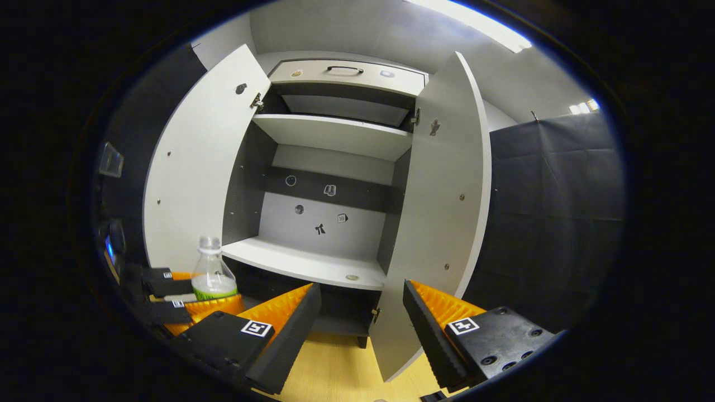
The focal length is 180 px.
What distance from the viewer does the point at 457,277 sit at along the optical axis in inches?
6.37

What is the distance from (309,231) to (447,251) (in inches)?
19.96

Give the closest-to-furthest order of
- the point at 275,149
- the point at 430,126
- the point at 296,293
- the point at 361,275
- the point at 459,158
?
the point at 296,293 → the point at 459,158 → the point at 430,126 → the point at 361,275 → the point at 275,149

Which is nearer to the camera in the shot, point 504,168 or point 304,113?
point 304,113

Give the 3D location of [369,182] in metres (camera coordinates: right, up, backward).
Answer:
(0.038, 0.094, -0.627)

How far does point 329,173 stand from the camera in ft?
2.03

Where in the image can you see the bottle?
(211, 276)

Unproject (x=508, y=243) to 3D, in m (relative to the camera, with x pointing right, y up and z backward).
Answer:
(0.781, -0.227, -0.670)

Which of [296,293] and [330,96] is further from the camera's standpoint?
[330,96]

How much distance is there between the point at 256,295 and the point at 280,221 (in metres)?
0.33

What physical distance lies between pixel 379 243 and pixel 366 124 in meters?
0.45

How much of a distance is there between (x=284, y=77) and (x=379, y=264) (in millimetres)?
764

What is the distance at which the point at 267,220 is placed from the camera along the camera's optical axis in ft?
1.97

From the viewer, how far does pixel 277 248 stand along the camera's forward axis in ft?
1.72

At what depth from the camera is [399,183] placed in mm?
529

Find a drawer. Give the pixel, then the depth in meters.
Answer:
[346, 75], 0.400 meters

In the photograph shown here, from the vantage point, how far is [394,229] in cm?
48.8

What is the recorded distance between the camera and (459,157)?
0.21m

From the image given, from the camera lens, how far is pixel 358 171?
625 mm
